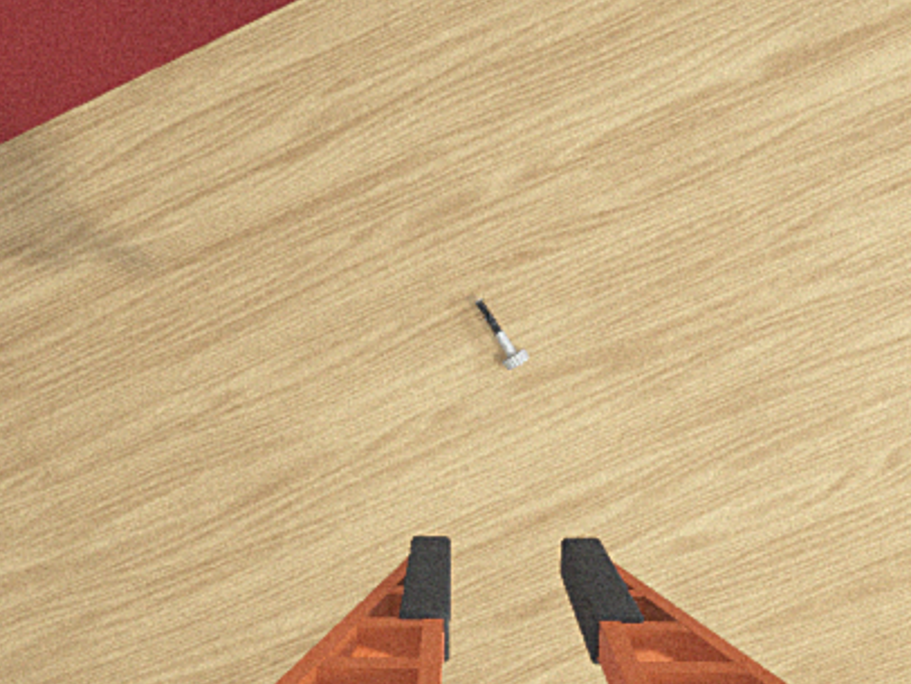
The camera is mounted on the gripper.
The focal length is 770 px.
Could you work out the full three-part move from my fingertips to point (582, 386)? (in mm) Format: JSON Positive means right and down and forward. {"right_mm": 51, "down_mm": 0, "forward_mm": 225}
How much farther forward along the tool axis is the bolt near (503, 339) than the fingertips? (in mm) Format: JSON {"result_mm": 216}
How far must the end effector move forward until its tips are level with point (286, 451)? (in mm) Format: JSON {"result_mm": 224}
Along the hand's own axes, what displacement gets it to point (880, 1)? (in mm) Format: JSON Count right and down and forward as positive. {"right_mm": 175, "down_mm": -169, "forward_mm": 226}
